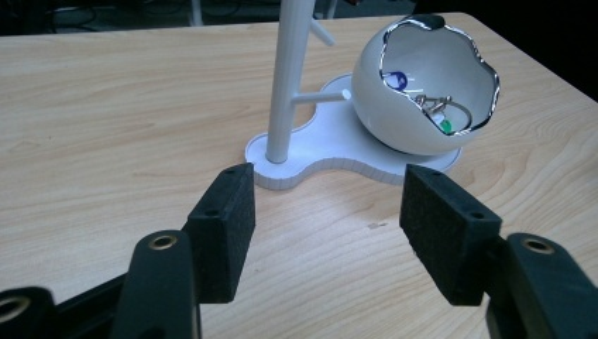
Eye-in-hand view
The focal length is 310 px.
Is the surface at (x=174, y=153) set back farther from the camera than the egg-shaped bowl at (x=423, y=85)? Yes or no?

No

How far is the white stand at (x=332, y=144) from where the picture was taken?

30.3 centimetres

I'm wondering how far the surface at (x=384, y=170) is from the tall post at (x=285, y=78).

13.8 centimetres

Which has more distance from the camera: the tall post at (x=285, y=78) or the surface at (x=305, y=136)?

The surface at (x=305, y=136)

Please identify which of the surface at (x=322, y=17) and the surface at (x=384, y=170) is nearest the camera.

The surface at (x=384, y=170)

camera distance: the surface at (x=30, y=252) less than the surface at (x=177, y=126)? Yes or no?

Yes

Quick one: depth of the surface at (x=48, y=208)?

23.0 centimetres

